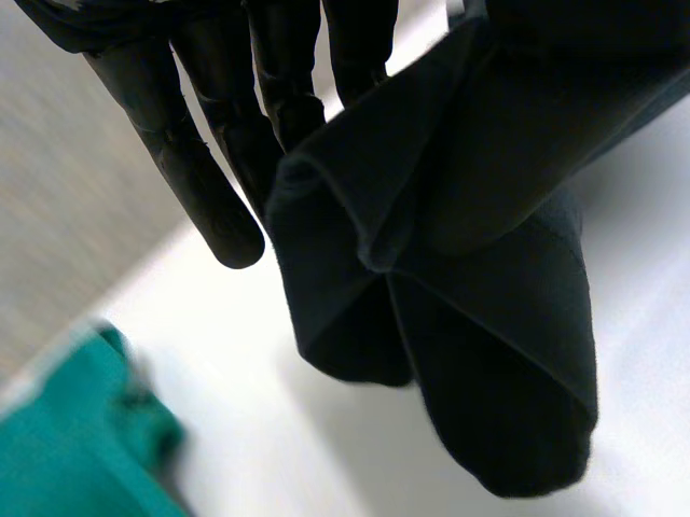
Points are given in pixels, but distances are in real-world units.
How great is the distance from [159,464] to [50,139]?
39.0 centimetres

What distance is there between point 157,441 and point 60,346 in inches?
15.17

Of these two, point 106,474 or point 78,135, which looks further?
point 78,135

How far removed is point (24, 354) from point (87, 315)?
88 millimetres

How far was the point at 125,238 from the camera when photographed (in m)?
0.544

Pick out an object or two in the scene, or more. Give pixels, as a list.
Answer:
- cloth [485,323]

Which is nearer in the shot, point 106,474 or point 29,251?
point 106,474

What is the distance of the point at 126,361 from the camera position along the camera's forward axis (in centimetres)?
31.4

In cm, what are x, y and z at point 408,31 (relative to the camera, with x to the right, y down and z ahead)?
(9.9, -37.0, 67.3)

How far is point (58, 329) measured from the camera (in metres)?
0.542

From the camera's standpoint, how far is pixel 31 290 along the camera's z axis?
1.675 ft

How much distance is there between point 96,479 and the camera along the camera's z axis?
9.33 inches

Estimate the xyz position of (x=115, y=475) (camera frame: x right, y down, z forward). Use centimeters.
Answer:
(-13.0, 12.0, 23.6)

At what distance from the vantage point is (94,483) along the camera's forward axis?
0.775 feet

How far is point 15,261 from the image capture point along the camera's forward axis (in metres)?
0.492

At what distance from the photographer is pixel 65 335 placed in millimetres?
548

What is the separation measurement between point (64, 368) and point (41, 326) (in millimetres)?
274
